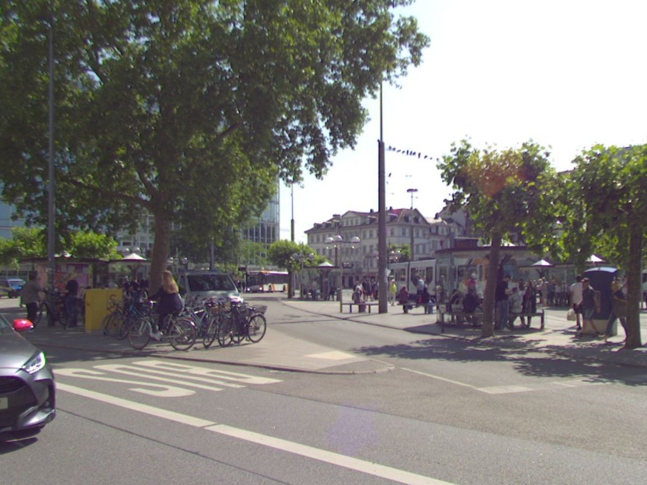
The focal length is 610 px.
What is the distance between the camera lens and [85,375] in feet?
34.4

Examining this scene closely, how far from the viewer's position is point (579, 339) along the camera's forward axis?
55.0 feet

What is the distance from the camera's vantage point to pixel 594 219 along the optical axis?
16357 mm

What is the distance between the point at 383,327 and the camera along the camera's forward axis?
22368 mm

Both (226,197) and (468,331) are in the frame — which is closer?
(468,331)

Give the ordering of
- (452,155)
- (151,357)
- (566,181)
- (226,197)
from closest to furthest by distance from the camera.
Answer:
(151,357)
(566,181)
(452,155)
(226,197)

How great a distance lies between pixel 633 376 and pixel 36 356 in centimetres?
1232

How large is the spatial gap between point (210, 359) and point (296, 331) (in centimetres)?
778

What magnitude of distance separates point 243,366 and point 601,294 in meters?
10.8

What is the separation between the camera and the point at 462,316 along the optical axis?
68.4ft

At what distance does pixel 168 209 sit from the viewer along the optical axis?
25.2 metres

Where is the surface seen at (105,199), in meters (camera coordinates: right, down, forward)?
(-9.35, -1.79, 26.89)

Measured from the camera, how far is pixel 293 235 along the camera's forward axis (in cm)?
6540

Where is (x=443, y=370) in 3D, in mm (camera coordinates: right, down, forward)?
(2202, 2286, 10912)

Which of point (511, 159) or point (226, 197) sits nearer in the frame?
point (511, 159)

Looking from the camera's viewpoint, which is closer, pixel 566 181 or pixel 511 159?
pixel 566 181

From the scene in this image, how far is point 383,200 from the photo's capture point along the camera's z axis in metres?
29.2

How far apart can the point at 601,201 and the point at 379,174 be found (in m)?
16.3

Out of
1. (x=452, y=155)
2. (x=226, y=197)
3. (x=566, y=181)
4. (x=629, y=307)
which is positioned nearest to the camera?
(x=566, y=181)

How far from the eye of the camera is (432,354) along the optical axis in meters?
13.9

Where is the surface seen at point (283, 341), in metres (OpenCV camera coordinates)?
(-1.02, 2.57, 16.18)

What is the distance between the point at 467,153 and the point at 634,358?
25.4 ft

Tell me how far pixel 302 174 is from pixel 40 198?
11425 mm
